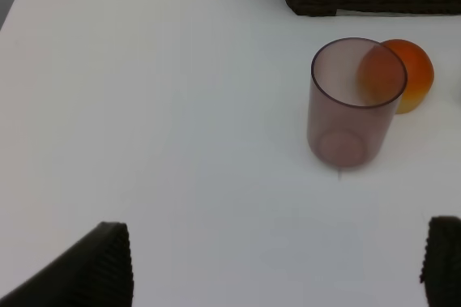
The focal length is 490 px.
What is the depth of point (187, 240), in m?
0.394
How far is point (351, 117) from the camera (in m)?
0.353
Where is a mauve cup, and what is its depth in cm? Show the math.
Position in the image: (359, 78)
Opposite edges: (353, 166), (361, 38)
Apparent size = sqrt((361 - 353)^2 + (166 - 38)^2) = 128 px
Actual size ≈ 10.5 cm
Distance = focal length * actual size / apparent size = 490 * 10.5 / 128 = 40.2 cm
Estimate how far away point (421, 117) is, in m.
0.459
